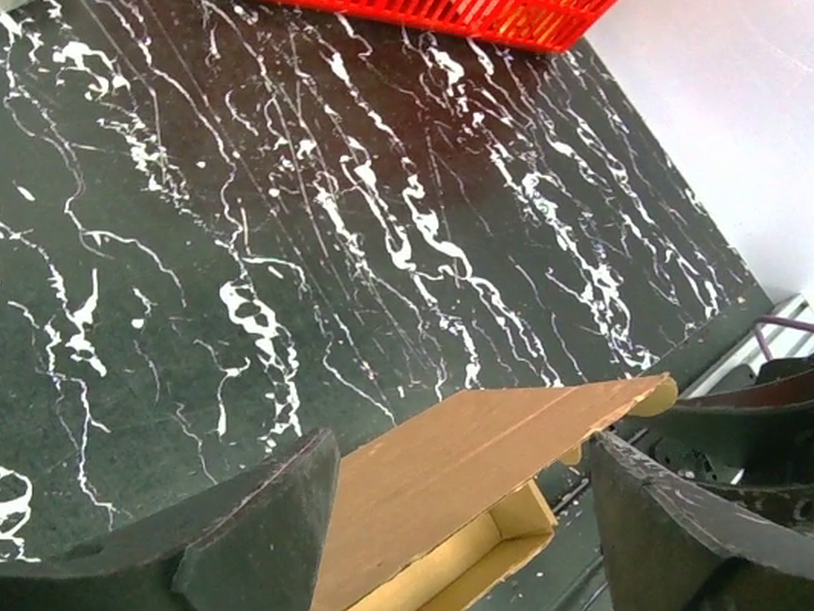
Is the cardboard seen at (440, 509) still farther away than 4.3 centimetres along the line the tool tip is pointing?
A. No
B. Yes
A
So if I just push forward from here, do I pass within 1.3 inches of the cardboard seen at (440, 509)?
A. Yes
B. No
B
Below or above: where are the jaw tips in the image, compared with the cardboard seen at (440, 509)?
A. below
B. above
B
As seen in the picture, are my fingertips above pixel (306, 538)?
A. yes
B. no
A
